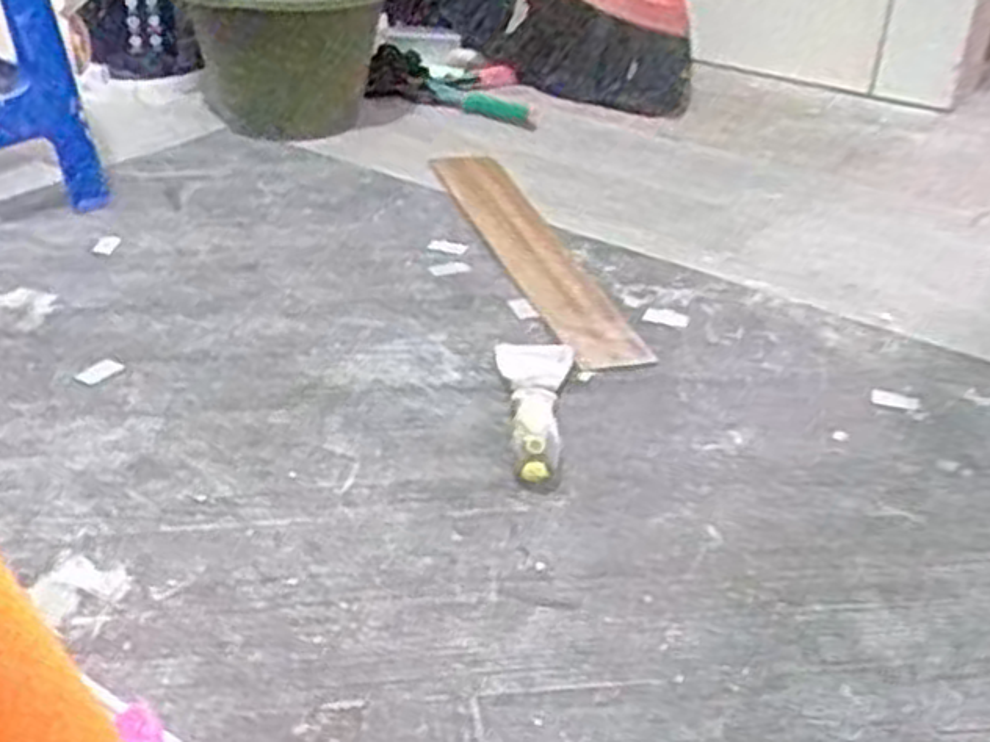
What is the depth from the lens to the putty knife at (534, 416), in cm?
81.0
